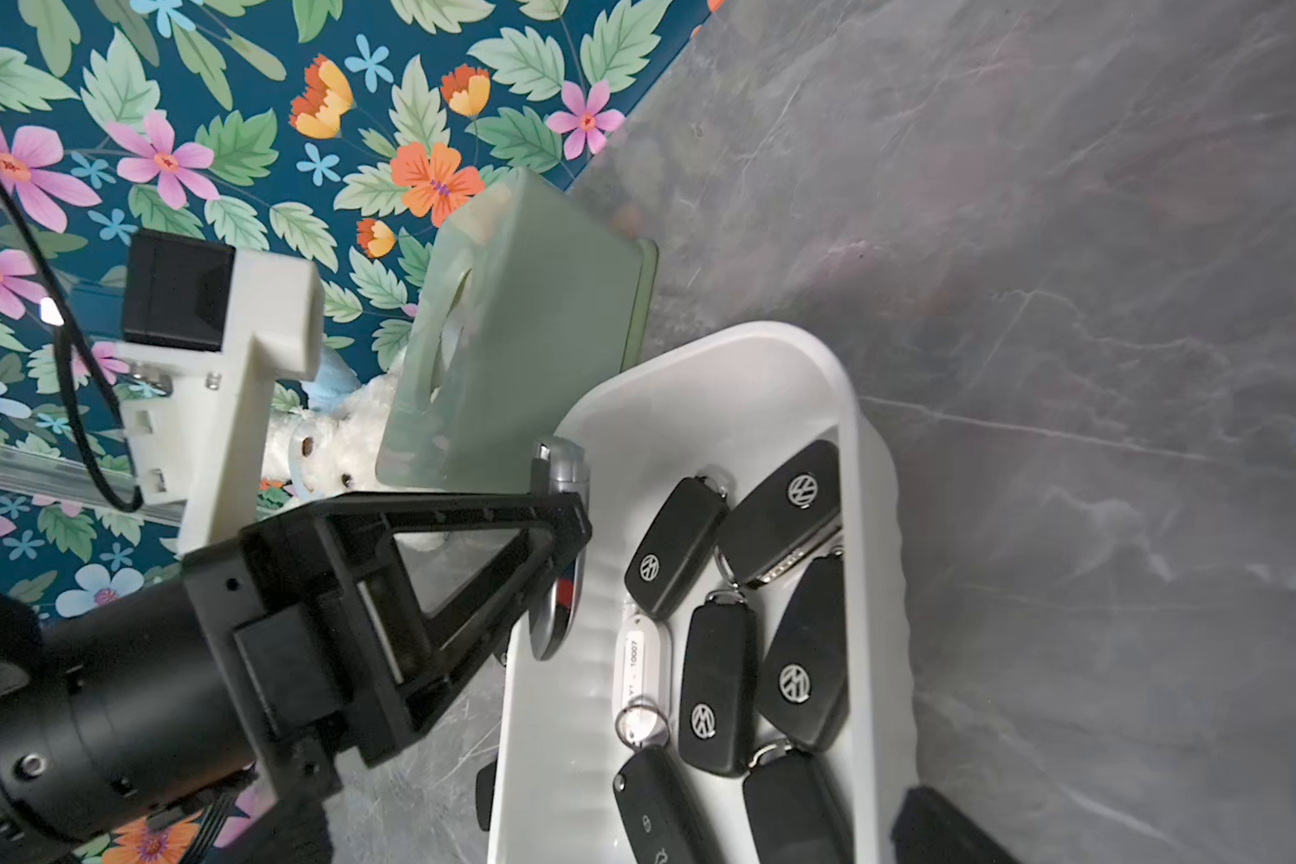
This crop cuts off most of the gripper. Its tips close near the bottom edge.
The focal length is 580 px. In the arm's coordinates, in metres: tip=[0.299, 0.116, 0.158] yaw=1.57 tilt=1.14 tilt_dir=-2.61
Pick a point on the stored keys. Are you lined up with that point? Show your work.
Stored keys: pixel (717, 693)
Going straight down, the gripper lands at: (843, 810)
Error right in the picture ≈ -0.069 m
Error up in the picture ≈ 0.037 m
Picture right, in the arm's axes = (cos(yaw), sin(yaw)) = (cos(1.57), sin(1.57)) = (0.001, 1.000)
Picture up, in the arm's axes = (-sin(yaw), cos(yaw)) = (-1.000, 0.001)
Move = error right · picture right + error up · picture up = -0.069 · (0.001, 1.000) + 0.037 · (-1.000, 0.001) = (-0.037, -0.069) m
New position = tip + move = (0.299, 0.116) + (-0.037, -0.069) = (0.262, 0.047) m
Length of the move = √((-0.037)² + (-0.069)²) = 0.078 m
Lined up (within 0.02 m)? 0.078 ≥ 0.02, so no
